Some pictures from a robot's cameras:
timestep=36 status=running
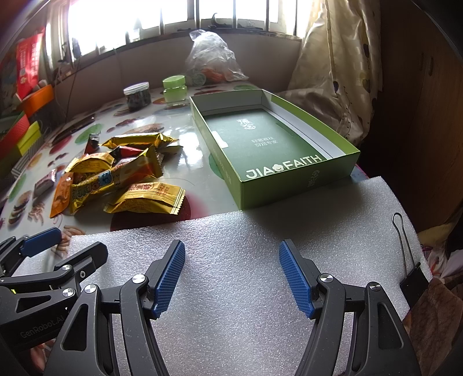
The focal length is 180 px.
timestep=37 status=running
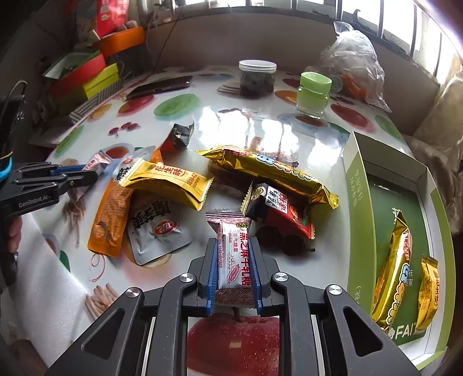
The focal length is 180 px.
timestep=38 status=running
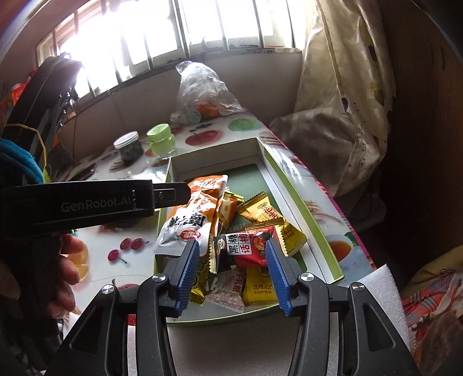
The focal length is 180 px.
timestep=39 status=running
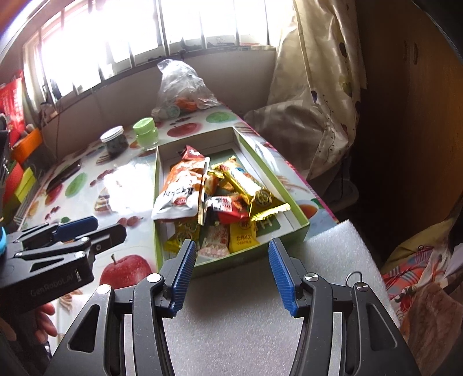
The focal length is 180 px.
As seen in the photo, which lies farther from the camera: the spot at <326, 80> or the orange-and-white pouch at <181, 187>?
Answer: the spot at <326, 80>
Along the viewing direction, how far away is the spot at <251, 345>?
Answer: ~11.0 cm
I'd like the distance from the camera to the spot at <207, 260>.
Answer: ~17.3 cm
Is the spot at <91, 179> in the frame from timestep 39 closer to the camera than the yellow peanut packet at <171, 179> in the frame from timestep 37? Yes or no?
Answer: no
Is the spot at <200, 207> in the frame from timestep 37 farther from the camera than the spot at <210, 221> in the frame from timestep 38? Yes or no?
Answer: no
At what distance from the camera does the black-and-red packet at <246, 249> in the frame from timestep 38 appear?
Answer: ~13.7 cm
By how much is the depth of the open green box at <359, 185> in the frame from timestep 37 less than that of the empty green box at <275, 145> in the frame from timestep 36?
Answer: 9.1 cm
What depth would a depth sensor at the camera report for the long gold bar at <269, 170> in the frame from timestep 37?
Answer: ~14.8 cm
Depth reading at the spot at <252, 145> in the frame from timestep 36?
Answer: ~21.9 cm
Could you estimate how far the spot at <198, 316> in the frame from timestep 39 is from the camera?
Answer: ~13.3 cm
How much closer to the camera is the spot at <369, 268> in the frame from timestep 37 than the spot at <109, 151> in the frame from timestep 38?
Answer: 44.5 cm
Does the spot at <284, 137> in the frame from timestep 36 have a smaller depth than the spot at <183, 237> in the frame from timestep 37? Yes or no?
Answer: no
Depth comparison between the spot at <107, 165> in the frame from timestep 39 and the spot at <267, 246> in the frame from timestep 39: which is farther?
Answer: the spot at <107, 165> in the frame from timestep 39
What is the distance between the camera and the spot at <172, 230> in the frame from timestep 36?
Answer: ~13.5 cm
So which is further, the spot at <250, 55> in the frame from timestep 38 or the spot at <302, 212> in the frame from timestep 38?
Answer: the spot at <250, 55> in the frame from timestep 38
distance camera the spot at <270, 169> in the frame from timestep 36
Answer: ~18.8 cm
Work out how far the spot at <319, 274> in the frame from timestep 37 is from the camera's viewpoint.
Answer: ~11.3 cm
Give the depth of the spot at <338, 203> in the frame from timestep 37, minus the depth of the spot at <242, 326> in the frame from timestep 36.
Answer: 4.2 cm
